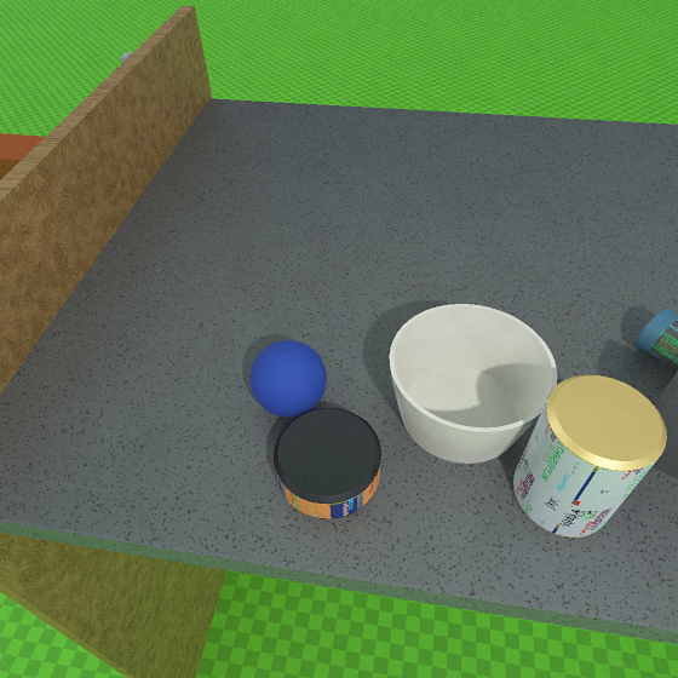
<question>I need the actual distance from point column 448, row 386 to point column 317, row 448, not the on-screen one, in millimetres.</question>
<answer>147</answer>
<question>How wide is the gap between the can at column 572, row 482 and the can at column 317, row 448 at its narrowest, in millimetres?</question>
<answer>106</answer>
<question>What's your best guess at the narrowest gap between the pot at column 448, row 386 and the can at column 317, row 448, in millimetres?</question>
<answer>28</answer>
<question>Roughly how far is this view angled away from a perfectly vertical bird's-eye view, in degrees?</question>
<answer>42</answer>
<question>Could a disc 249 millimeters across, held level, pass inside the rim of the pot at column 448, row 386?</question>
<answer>nope</answer>
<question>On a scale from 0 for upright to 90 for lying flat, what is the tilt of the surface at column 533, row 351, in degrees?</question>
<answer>9</answer>
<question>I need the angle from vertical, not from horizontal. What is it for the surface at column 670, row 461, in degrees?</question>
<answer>0</answer>
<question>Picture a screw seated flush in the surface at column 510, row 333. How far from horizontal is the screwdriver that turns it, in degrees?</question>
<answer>9</answer>
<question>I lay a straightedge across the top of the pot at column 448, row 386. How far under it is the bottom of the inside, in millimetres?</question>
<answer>67</answer>
